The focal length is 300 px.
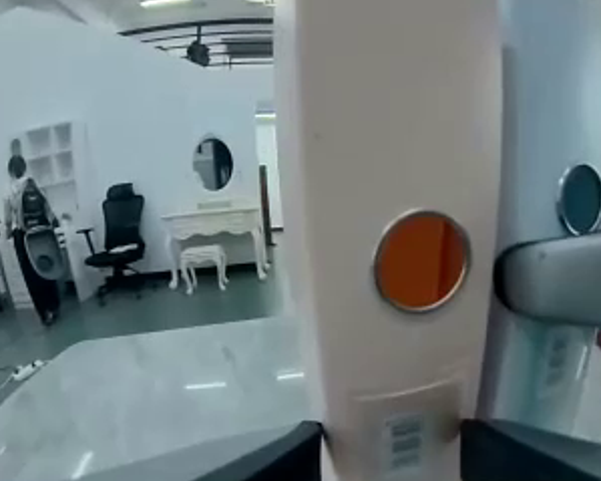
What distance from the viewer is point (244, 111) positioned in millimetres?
3344

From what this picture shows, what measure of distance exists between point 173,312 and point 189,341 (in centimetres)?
223.0

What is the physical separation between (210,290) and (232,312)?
0.640 meters

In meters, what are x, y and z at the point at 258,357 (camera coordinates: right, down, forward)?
(-0.071, 0.178, 0.461)

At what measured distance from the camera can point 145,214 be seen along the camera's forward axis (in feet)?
11.028

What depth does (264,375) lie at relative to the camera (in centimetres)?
41.5

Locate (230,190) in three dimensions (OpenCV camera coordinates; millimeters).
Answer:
(-767, -543, 3399)

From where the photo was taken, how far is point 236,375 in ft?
1.382

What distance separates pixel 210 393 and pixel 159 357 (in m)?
0.150

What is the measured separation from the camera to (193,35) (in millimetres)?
4626

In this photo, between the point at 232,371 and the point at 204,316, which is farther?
the point at 204,316

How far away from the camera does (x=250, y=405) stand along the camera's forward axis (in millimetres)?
354

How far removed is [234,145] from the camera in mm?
3361

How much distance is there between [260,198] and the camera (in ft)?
11.312

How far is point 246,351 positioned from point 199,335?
0.118m

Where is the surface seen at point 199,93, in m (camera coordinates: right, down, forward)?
(-1.131, -1.571, 3.249)

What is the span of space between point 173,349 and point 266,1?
828.3 cm

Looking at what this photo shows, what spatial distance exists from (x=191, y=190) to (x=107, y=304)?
1423mm

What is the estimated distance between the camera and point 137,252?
3.147 meters
